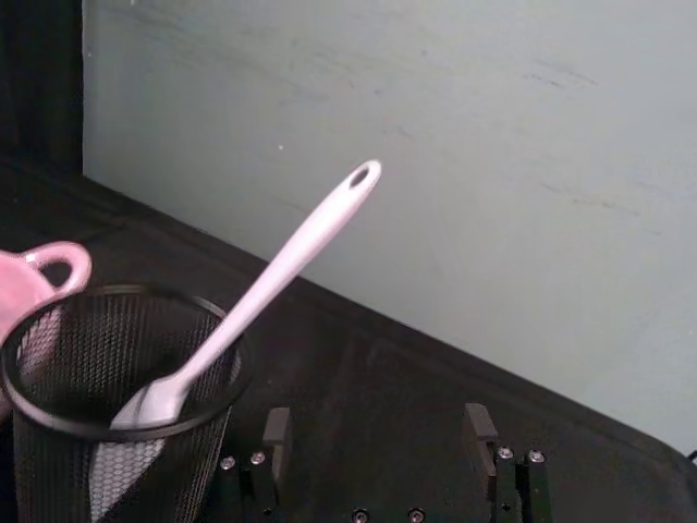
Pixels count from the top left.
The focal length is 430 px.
Where along the depth axis is the point at (x=88, y=207), counting from the camera?
1) 115 inches
2) 17 inches
3) 33 inches
4) 61 inches
2

Compare the depth of the spoon at (x=261, y=293) and the point at (x=645, y=236). Which is farther?
1) the spoon at (x=261, y=293)
2) the point at (x=645, y=236)
2

Please compute the straight-line distance between the spoon at (x=261, y=293) and the point at (x=88, y=207).
1) 14 inches
2) 8 inches
3) 44 inches
4) 25 inches
1

